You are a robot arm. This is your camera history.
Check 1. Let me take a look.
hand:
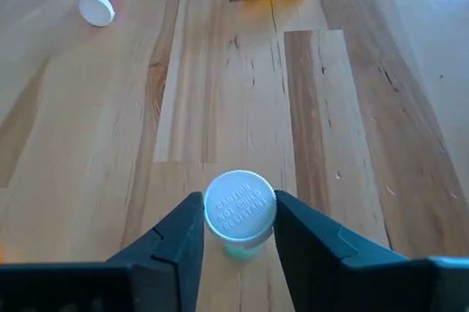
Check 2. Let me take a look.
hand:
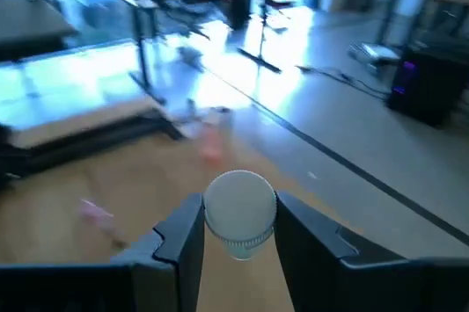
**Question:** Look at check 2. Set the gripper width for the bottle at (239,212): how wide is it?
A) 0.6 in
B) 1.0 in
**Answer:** B

